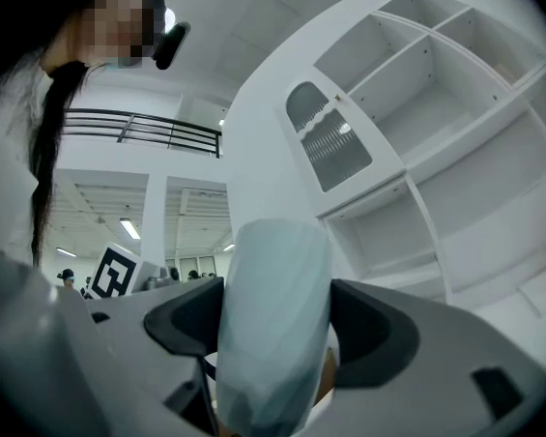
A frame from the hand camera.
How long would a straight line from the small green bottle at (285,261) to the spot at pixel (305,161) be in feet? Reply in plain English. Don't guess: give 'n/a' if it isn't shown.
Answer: n/a
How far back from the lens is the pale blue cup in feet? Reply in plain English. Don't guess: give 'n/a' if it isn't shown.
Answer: 0.2 ft, roughly.
